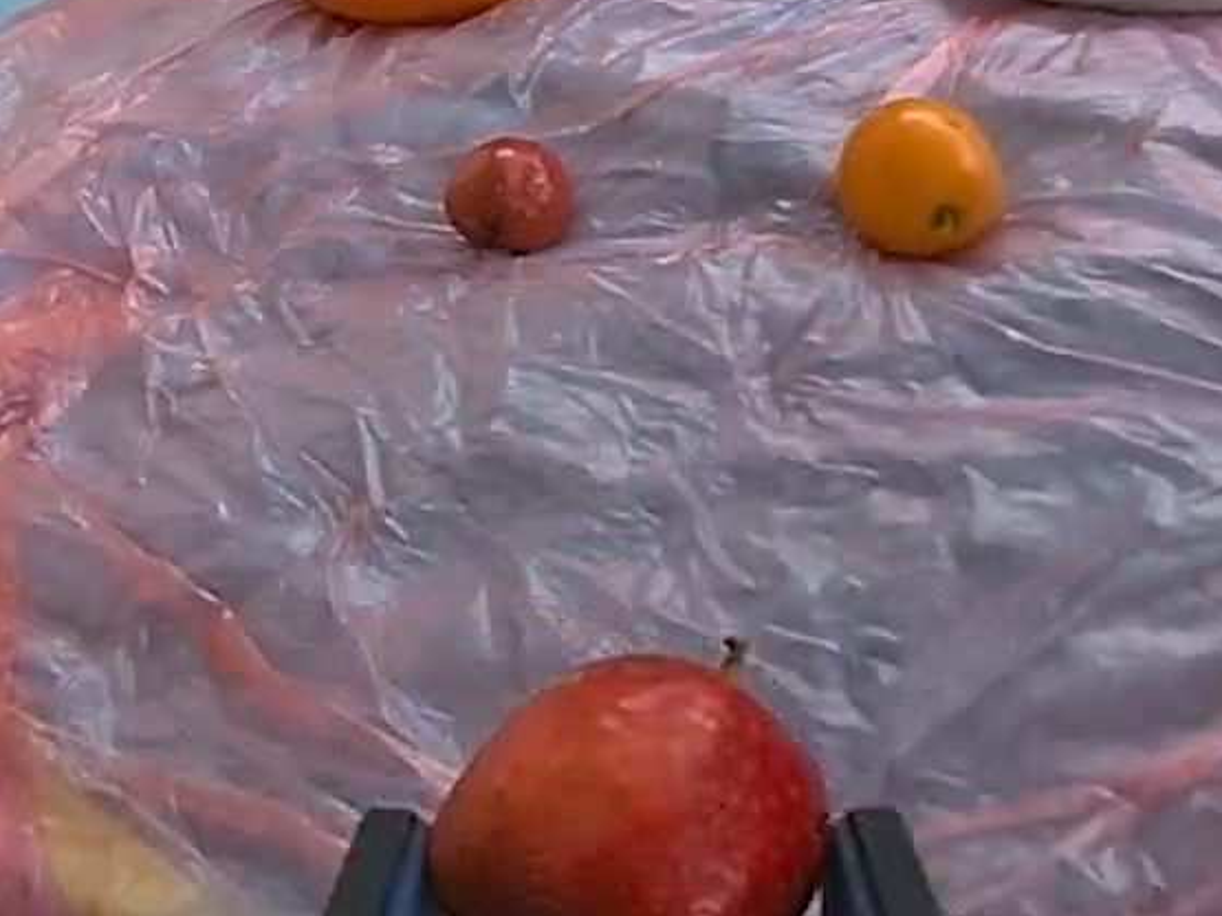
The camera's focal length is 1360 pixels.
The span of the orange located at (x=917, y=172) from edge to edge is 4.1 centimetres.
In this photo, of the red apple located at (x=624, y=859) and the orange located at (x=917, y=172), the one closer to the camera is the red apple.
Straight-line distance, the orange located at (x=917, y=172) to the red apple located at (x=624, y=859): 24.3 centimetres.
